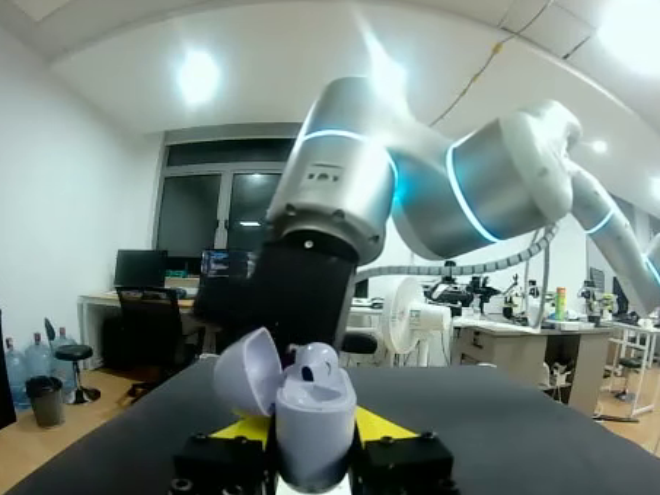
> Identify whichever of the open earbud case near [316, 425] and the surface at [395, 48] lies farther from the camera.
The surface at [395, 48] is more distant.
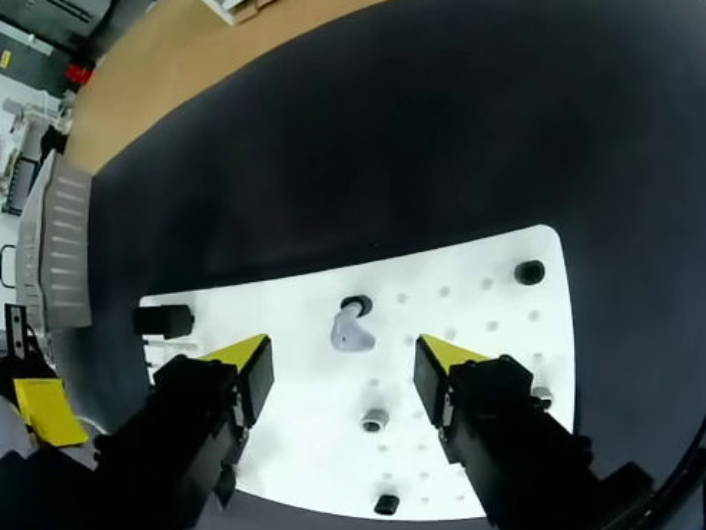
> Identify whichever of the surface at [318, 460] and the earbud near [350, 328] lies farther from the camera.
The surface at [318, 460] is more distant.
